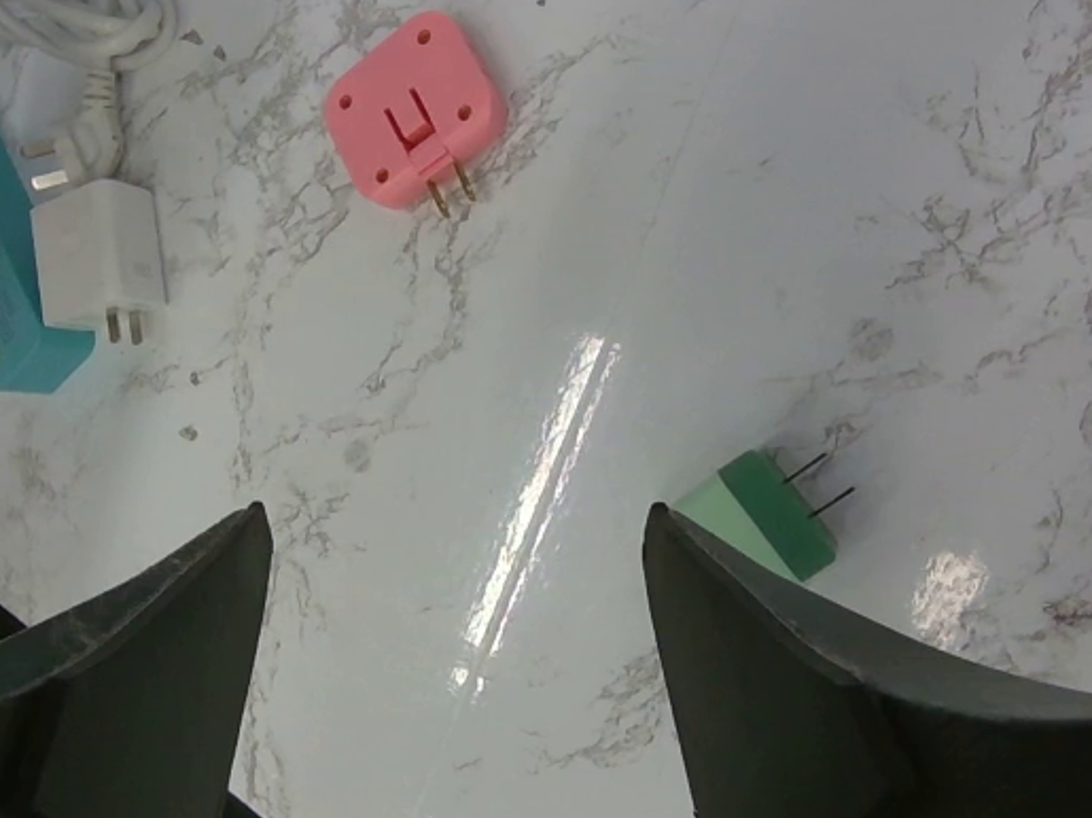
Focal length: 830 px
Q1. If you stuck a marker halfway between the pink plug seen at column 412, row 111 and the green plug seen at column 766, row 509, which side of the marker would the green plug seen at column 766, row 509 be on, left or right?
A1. Right.

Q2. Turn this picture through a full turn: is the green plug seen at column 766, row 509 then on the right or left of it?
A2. Right.

